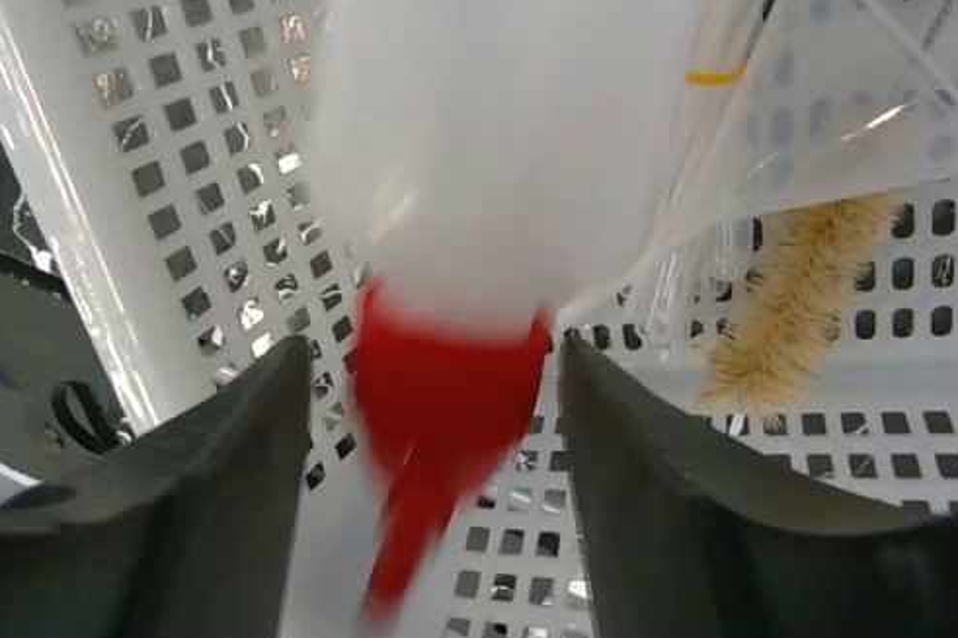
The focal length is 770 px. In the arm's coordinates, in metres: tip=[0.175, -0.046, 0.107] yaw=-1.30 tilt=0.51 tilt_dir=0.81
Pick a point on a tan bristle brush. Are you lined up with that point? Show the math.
Tan bristle brush: pixel (775, 344)
Going straight down, the gripper lands at: (433, 353)
Gap right in the picture ~ 0.075 m
Gap up in the picture ~ -0.032 m
Picture right, in the arm's axes = (cos(yaw), sin(yaw)) = (cos(-1.30), sin(-1.30)) = (0.267, -0.964)
Picture up, in the arm's axes = (-sin(yaw), cos(yaw)) = (0.964, 0.267)
Move = gap right * picture right + gap up * picture up = 0.075 * (0.267, -0.964) + (-0.032) * (0.964, 0.267) = (-0.011, -0.081) m
Target = tip + move = (0.175, -0.046) + (-0.011, -0.081) = (0.164, -0.127) m
Distance to move = sqrt((-0.011)**2 + (-0.081)**2) = 0.082 m
Lined up (within 0.02 m)? 0.082 >= 0.02, so no
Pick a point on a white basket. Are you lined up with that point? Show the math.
White basket: pixel (151, 123)
Going straight down, the gripper lands at: (433, 353)
Gap right in the picture ~ -0.070 m
Gap up in the picture ~ 0.037 m
Picture right, in the arm's axes = (cos(yaw), sin(yaw)) = (cos(-1.30), sin(-1.30)) = (0.267, -0.964)
Picture up, in the arm's axes = (-sin(yaw), cos(yaw)) = (0.964, 0.267)
Move = gap right * picture right + gap up * picture up = -0.070 * (0.267, -0.964) + 0.037 * (0.964, 0.267) = (0.017, 0.077) m
Target = tip + move = (0.175, -0.046) + (0.017, 0.077) = (0.192, 0.031) m
Distance to move = sqrt(0.017**2 + 0.077**2) = 0.079 m
Lined up (within 0.02 m)? 0.079 >= 0.02, so no
